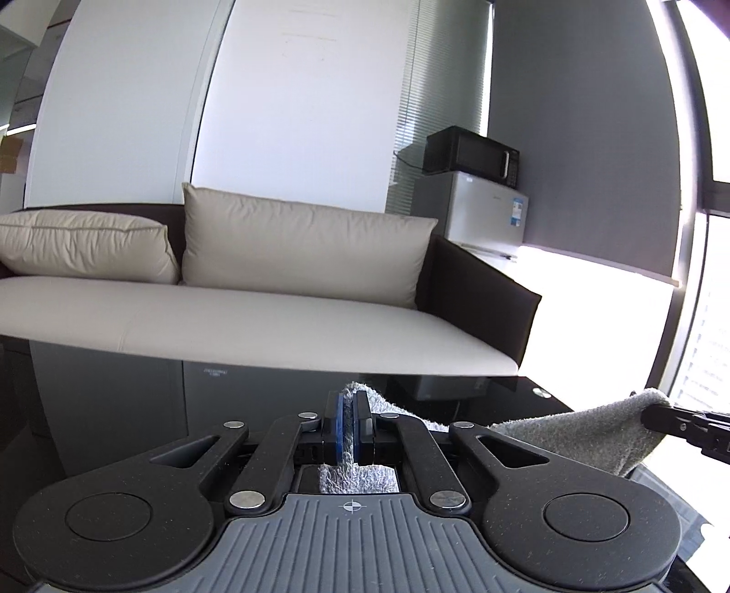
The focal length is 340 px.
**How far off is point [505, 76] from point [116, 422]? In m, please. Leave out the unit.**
2.413

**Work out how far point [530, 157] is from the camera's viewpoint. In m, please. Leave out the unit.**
1.474

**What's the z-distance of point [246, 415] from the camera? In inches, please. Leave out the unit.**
15.5

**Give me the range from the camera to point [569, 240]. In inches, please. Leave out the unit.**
49.8

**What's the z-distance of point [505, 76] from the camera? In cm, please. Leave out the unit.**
158.1

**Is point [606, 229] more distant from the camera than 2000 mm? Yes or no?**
No.

